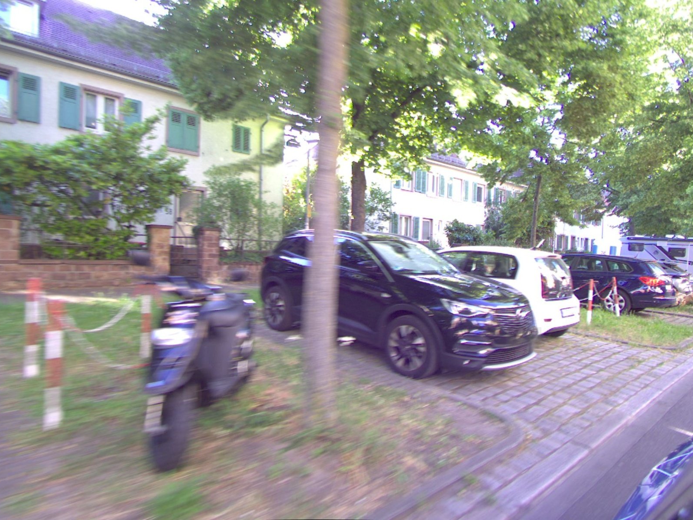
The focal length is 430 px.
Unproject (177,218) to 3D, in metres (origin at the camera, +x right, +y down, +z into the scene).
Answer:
(-6.30, -1.51, 15.69)

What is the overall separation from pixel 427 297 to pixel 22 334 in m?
4.92

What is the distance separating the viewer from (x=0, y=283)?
29.4 ft

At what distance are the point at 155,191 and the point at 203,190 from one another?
2.81 m

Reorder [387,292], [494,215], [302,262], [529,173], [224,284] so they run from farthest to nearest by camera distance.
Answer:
[494,215], [529,173], [302,262], [387,292], [224,284]

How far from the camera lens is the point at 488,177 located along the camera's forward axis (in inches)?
761

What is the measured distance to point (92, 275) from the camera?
10.2 meters

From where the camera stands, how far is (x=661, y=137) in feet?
37.1

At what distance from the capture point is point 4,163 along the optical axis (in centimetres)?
864

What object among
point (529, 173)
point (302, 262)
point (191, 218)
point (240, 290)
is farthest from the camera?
point (529, 173)

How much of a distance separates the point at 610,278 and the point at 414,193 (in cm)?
1459

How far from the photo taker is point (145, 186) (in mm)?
10520

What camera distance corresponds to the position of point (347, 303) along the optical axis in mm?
5626

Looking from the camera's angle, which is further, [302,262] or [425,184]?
[425,184]

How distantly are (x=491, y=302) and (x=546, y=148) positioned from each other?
1492 cm

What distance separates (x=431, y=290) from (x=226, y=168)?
2.50m

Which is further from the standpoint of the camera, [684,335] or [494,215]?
[494,215]

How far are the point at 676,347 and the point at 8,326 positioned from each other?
1002 centimetres

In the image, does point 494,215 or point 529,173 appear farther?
point 494,215

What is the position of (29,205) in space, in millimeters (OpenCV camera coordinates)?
(-7677, -1267, 9968)

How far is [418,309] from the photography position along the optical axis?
477 centimetres

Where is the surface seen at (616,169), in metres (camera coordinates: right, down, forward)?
(7.81, -2.52, 12.91)

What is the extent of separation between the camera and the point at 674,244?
82.0ft
